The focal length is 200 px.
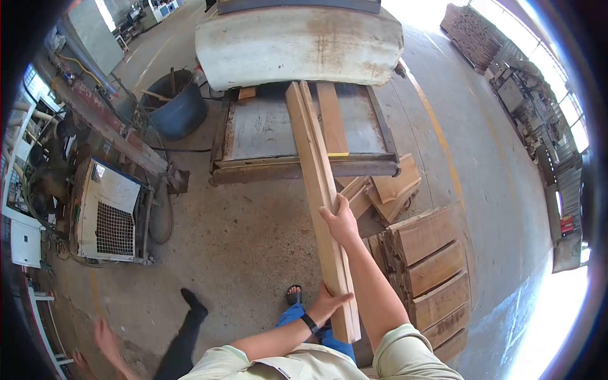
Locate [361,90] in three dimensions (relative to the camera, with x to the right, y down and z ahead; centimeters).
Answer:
(29.0, -50.9, 76.6)

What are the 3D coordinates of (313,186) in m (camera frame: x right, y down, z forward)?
(0.044, -0.040, 0.564)

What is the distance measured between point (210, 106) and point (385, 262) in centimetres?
217.7

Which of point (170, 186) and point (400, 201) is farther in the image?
point (170, 186)

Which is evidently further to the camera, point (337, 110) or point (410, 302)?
point (410, 302)

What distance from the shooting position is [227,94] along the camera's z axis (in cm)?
74.4

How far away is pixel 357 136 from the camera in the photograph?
2.263ft

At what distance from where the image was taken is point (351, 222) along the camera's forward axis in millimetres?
455

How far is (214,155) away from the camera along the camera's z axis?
0.65m

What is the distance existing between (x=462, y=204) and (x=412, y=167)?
793 millimetres

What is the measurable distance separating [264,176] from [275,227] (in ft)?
2.71

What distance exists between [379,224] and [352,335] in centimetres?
108.9

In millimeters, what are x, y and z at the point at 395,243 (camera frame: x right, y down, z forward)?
(576, 253, 1031)

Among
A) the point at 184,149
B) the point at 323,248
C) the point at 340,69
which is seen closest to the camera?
the point at 323,248

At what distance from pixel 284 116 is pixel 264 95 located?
0.519 ft

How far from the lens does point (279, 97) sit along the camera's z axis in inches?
29.08

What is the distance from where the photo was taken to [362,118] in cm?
72.7

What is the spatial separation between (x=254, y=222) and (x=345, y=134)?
100.8 cm

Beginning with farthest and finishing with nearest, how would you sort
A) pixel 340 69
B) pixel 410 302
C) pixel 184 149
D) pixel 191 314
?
pixel 184 149
pixel 191 314
pixel 410 302
pixel 340 69

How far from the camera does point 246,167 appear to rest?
0.66 m

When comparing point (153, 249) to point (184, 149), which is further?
point (184, 149)

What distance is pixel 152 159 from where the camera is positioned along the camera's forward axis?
107.7 cm

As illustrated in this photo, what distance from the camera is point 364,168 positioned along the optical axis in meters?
0.67
